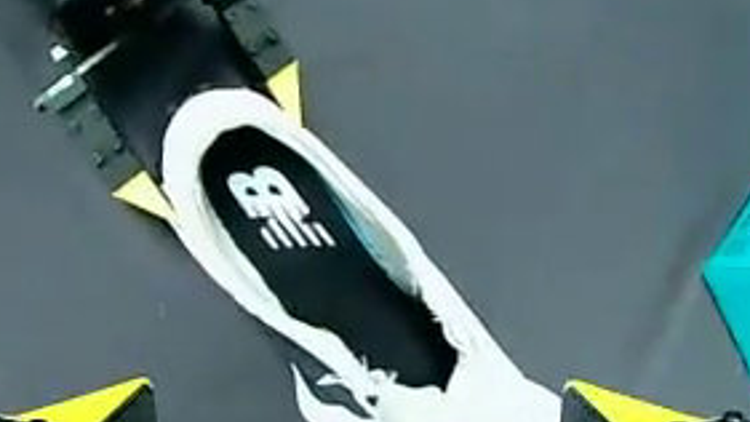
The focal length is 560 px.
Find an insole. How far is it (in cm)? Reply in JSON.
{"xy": [270, 198], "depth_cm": 28.8}
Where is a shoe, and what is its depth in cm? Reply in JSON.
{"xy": [329, 231], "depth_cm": 28.9}
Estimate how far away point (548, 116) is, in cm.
36.9
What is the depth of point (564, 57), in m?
0.376
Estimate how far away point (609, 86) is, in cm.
38.2
